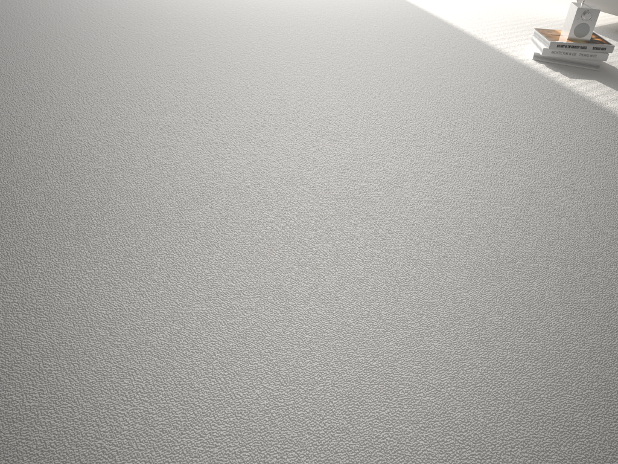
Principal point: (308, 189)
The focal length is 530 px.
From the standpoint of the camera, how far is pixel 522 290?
1.04 metres

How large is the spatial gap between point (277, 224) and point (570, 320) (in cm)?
60

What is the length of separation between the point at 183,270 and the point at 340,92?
0.99m

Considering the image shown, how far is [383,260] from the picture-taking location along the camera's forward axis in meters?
1.09

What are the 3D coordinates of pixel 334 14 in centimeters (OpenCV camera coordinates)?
(12, -87, 265)

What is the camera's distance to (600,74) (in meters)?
2.14

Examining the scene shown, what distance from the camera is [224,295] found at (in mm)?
973

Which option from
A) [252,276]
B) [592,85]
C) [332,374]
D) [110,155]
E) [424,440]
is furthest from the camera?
[592,85]

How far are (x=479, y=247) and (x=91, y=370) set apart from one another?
0.78m

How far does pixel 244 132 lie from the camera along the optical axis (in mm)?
1521

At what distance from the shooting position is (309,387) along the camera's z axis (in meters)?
0.82

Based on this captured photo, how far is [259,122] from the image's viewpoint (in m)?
1.58

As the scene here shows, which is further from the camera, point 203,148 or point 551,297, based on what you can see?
point 203,148

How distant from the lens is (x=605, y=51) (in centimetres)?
217

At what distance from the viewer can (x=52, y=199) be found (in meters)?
1.19

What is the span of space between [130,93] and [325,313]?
1084 mm

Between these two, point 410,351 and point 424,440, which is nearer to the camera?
point 424,440

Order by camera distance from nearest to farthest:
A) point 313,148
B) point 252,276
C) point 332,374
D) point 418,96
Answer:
point 332,374 → point 252,276 → point 313,148 → point 418,96

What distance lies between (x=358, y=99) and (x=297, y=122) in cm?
28

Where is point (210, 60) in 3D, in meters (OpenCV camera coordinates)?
(-0.37, -0.48, 1.99)

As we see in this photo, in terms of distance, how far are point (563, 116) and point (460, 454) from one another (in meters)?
1.35

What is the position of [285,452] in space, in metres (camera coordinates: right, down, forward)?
(-0.03, 0.36, 0.73)

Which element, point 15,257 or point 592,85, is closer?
point 15,257
